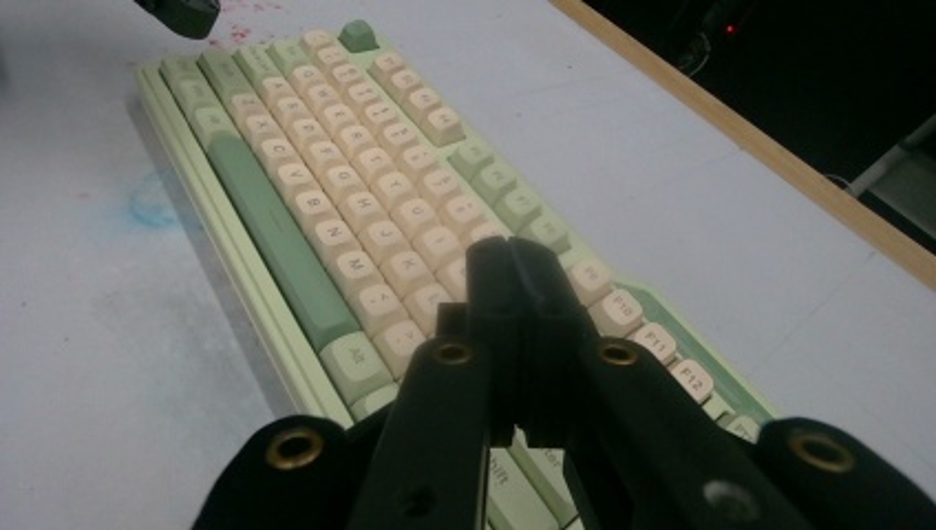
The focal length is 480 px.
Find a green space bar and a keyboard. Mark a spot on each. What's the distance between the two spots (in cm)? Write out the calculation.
Green space bar: pixel (325, 319), depth ≈ 17.4 cm
Keyboard: pixel (349, 182), depth ≈ 21.8 cm
Gap across the image ≈ 5.7 cm
Depth gap = 21.8 - 17.4 = 4.4 cm
Distance = √(gap across the image² + depth gap²) = √(5.7² + 4.4²) = 7.2 cm
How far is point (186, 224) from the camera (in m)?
0.220
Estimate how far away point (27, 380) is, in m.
0.164
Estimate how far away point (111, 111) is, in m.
0.253
